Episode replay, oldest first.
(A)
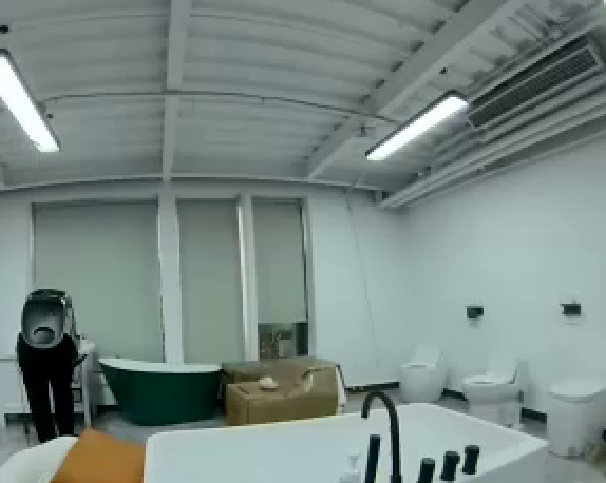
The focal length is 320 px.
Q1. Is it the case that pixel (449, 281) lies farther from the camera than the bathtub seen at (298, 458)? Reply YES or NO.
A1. YES.

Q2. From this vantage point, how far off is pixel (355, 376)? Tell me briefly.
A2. Approximately 417cm.

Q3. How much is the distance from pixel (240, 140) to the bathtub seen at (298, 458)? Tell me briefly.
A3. I get 310cm.

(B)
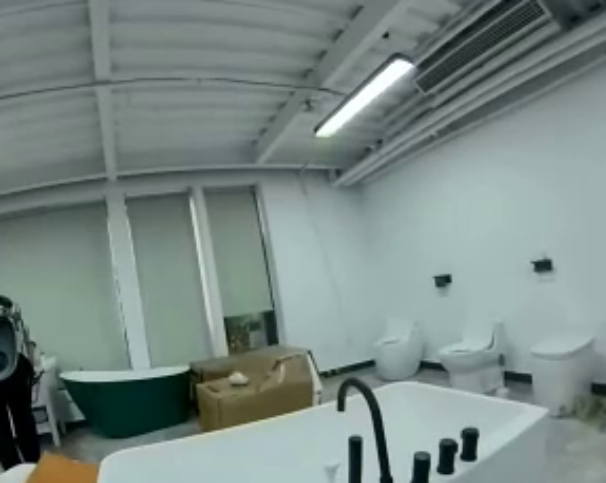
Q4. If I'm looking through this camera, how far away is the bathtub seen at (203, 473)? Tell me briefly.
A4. Somewhere near 94cm.

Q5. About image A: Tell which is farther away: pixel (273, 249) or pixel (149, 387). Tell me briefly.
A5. Pixel (273, 249), I'd say.

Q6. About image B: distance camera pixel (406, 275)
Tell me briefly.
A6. Close to 433cm.

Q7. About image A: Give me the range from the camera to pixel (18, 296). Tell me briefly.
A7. Roughly 257cm.

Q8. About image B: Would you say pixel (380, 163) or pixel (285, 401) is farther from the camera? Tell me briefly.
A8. Pixel (380, 163).

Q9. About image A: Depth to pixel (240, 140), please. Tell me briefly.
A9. Maybe 348cm.

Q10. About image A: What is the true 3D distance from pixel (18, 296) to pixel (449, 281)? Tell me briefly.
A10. Close to 522cm.

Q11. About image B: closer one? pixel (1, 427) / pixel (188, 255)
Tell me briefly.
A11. I'd say pixel (1, 427).

